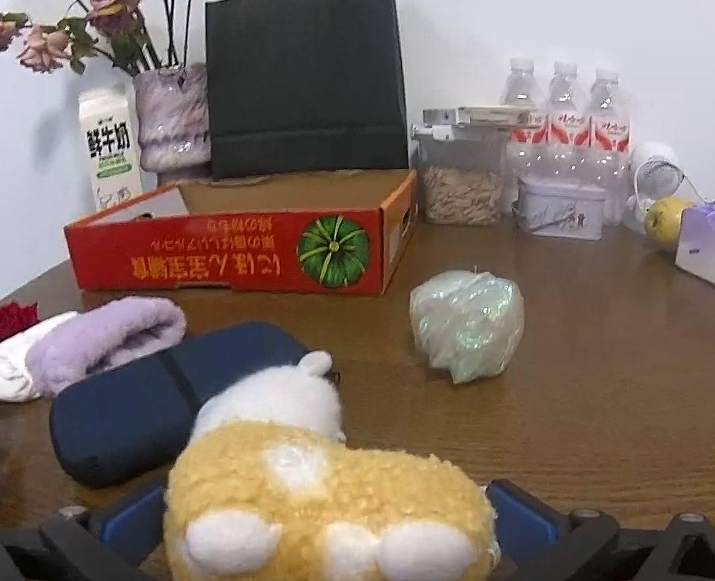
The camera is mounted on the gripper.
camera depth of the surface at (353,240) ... 367mm.
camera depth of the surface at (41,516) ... 167mm.
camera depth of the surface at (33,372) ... 237mm.
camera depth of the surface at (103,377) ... 222mm.
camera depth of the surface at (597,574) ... 67mm.
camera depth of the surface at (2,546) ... 57mm.
